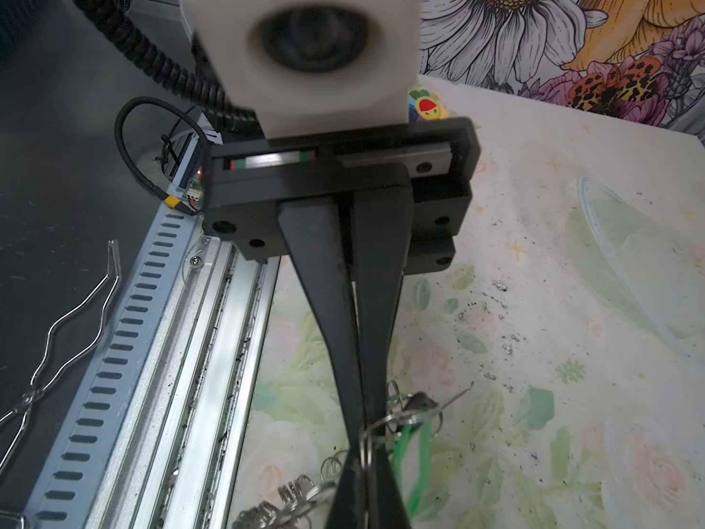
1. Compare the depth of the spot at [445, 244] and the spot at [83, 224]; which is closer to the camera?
The spot at [445, 244].
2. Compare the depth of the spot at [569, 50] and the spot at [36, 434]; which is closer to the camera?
The spot at [36, 434].
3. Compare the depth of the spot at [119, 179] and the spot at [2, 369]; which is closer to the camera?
The spot at [2, 369].
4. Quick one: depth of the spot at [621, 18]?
506 mm.
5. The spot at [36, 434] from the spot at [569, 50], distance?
821 mm.
